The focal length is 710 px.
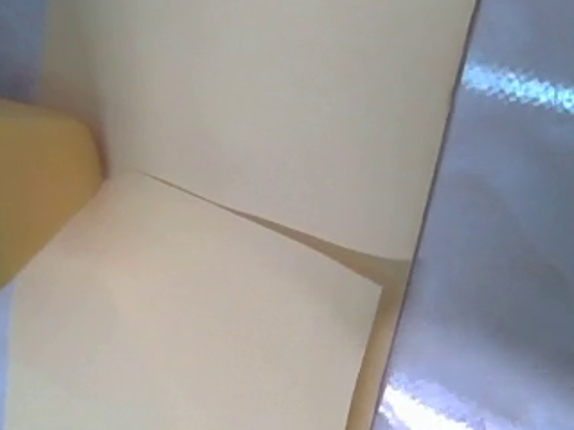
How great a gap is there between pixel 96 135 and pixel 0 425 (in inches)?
3.34

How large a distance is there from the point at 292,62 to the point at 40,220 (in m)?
0.056

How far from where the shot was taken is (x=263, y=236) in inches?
5.28

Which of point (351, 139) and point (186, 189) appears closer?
point (351, 139)

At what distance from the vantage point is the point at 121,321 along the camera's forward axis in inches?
6.17

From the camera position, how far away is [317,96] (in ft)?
0.408

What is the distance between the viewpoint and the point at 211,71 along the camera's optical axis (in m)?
0.135

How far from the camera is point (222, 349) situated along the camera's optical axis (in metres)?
0.143

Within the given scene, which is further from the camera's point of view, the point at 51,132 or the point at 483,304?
the point at 51,132

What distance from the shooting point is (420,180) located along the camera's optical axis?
0.382 ft

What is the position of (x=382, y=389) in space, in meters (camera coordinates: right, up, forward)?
(0.017, -0.031, 0.125)

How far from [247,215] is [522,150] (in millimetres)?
53

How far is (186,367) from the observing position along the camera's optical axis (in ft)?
0.488

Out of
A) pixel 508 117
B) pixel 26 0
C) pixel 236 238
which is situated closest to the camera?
pixel 508 117

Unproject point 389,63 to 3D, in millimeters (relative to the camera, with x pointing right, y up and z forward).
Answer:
(17, 25, 116)

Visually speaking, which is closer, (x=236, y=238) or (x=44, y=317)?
(x=236, y=238)

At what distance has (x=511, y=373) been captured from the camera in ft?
0.370

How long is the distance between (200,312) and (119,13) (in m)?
0.063

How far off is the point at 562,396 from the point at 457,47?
0.057m

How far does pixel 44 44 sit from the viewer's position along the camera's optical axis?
0.518ft

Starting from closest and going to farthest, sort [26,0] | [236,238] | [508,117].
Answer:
1. [508,117]
2. [236,238]
3. [26,0]

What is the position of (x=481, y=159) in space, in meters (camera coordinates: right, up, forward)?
(0.031, 0.009, 0.111)

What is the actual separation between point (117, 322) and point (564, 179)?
9.9 cm
